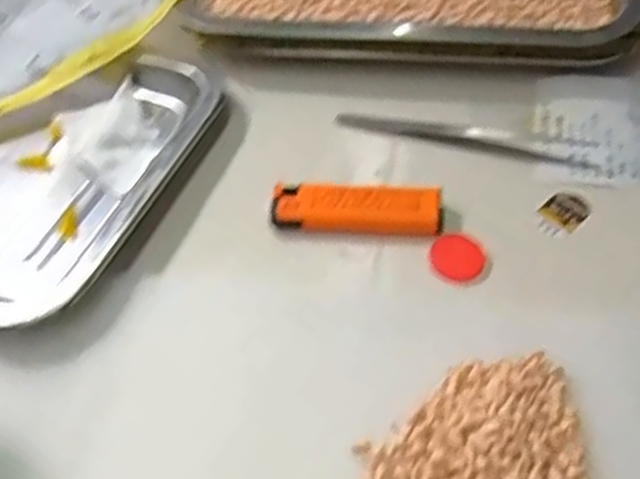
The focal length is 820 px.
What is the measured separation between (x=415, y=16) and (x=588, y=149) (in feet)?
0.383

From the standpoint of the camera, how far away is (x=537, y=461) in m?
0.301

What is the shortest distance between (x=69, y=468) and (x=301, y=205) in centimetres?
15.1

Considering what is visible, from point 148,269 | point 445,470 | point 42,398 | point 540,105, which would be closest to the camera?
point 445,470

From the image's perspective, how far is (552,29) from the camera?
0.431 m

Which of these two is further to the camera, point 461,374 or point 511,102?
point 511,102

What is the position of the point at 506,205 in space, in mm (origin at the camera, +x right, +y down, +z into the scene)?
(90, -16, 392)

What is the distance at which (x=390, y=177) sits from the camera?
0.413 meters

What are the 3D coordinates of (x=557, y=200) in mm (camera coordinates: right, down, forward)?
(116, -19, 395)

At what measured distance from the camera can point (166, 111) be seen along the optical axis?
1.464ft

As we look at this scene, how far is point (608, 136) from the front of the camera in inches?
16.20

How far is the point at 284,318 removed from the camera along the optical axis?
1.225 ft

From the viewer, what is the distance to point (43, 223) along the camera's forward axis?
40.3cm

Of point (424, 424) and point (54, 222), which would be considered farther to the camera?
point (54, 222)

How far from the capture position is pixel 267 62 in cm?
44.8

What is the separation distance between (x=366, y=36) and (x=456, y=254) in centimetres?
13.2

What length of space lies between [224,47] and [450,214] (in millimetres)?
157

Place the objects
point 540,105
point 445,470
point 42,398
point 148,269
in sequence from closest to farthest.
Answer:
point 445,470 < point 42,398 < point 148,269 < point 540,105

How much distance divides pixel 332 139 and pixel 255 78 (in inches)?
2.23

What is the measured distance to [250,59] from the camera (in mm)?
449

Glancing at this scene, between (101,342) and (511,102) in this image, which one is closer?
(101,342)

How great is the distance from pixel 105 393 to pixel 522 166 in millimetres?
223

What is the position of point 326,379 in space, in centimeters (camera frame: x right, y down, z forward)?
(0.3, 6.2, 36.9)
